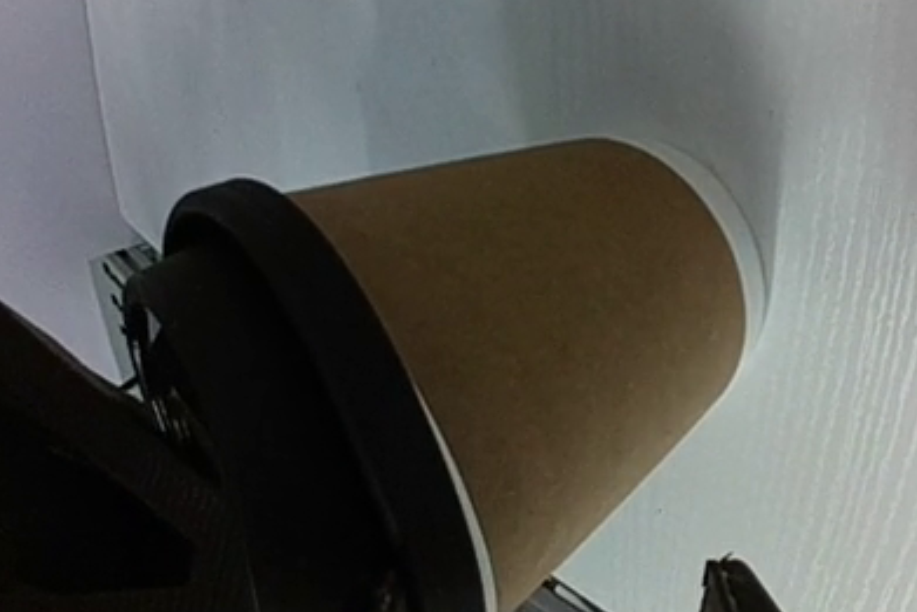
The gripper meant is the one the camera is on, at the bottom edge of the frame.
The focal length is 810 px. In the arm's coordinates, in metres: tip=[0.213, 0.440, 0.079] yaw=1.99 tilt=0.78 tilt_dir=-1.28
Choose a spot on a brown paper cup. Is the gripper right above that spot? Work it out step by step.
Brown paper cup: pixel (564, 294)
Spot straight below the gripper: (857, 347)
Error right in the picture ≈ -0.024 m
Error up in the picture ≈ 0.027 m
Picture right, in the arm's axes = (cos(yaw), sin(yaw)) = (cos(1.99), sin(1.99)) = (-0.407, 0.913)
Picture up, in the arm's axes = (-sin(yaw), cos(yaw)) = (-0.913, -0.407)
Move = error right × picture right + error up × picture up = -0.024 × (-0.407, 0.913) + 0.027 × (-0.913, -0.407) = (-0.015, -0.033) m
New position = tip + move = (0.213, 0.440) + (-0.015, -0.033) = (0.198, 0.407) m
Distance to move = √((-0.015)² + (-0.033)²) = 0.036 m
Lined up (within 0.02 m)? 0.036 ≥ 0.02, so no
